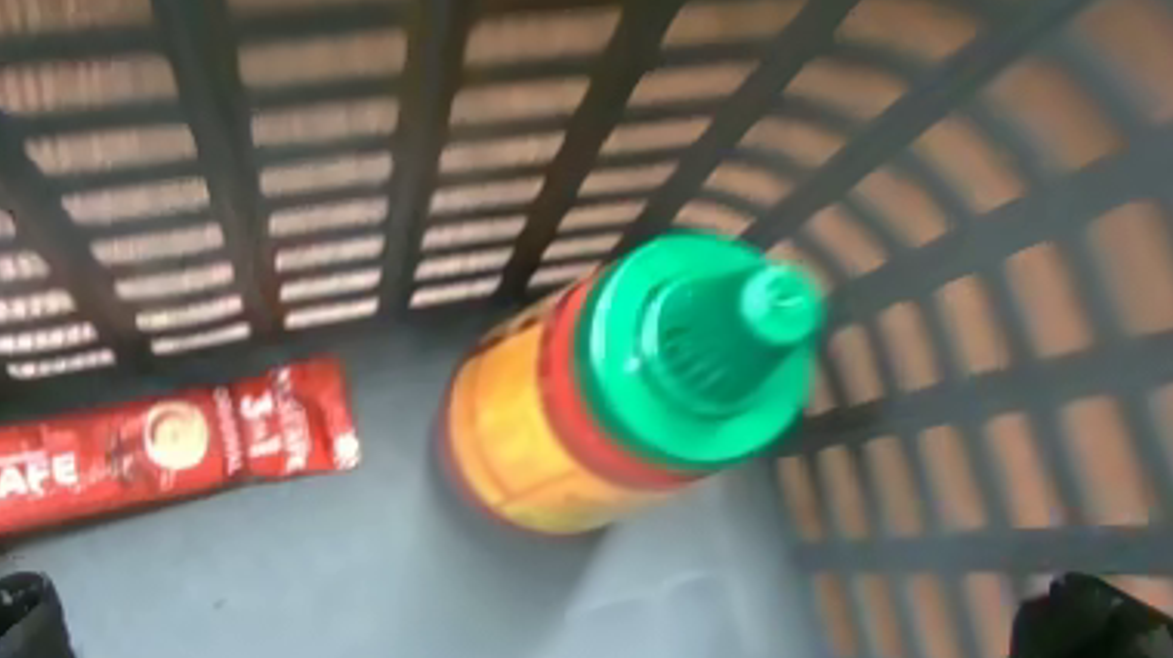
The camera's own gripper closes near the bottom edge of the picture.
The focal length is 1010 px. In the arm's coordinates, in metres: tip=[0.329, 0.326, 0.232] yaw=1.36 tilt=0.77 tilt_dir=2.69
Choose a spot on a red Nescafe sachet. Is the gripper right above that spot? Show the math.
Red Nescafe sachet: at (32, 483)
Where the gripper would land: (393, 587)
Offset right in the image ~ -0.095 m
Offset up in the image ~ 0.025 m
Image right, in the arm's axes = (cos(yaw), sin(yaw)) = (cos(1.36), sin(1.36)) = (0.209, 0.978)
Image up, in the arm's axes = (-sin(yaw), cos(yaw)) = (-0.978, 0.209)
Move = offset right * image right + offset up * image up = -0.095 * (0.209, 0.978) + 0.025 * (-0.978, 0.209) = (-0.044, -0.088) m
Goal = tip + move = (0.329, 0.326) + (-0.044, -0.088) = (0.285, 0.238) m
Length of the move = sqrt((-0.044)**2 + (-0.088)**2) = 0.098 m
Lined up (within 0.02 m)? 0.098 >= 0.02, so no
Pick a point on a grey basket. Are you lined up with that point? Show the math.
Grey basket: at (1020, 84)
Where the gripper would land: (393, 587)
Offset right in the image ~ 0.096 m
Offset up in the image ~ 0.089 m
Image right, in the arm's axes = (cos(yaw), sin(yaw)) = (cos(1.36), sin(1.36)) = (0.209, 0.978)
Image up, in the arm's axes = (-sin(yaw), cos(yaw)) = (-0.978, 0.209)
Move = offset right * image right + offset up * image up = 0.096 * (0.209, 0.978) + 0.089 * (-0.978, 0.209) = (-0.067, 0.112) m
Goal = tip + move = (0.329, 0.326) + (-0.067, 0.112) = (0.262, 0.438) m
Length of the move = sqrt((-0.067)**2 + 0.112**2) = 0.131 m
Lined up (within 0.02 m)? 0.131 >= 0.02, so no
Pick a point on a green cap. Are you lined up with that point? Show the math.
Green cap: at (631, 384)
Where the gripper would land: (393, 587)
Offset right in the image ~ 0.025 m
Offset up in the image ~ 0.034 m
Image right, in the arm's axes = (cos(yaw), sin(yaw)) = (cos(1.36), sin(1.36)) = (0.209, 0.978)
Image up, in the arm's axes = (-sin(yaw), cos(yaw)) = (-0.978, 0.209)
Move = offset right * image right + offset up * image up = 0.025 * (0.209, 0.978) + 0.034 * (-0.978, 0.209) = (-0.028, 0.032) m
Goal = tip + move = (0.329, 0.326) + (-0.028, 0.032) = (0.301, 0.358) m
Length of the move = sqrt((-0.028)**2 + 0.032**2) = 0.043 m
Lined up (within 0.02 m)? 0.043 >= 0.02, so no
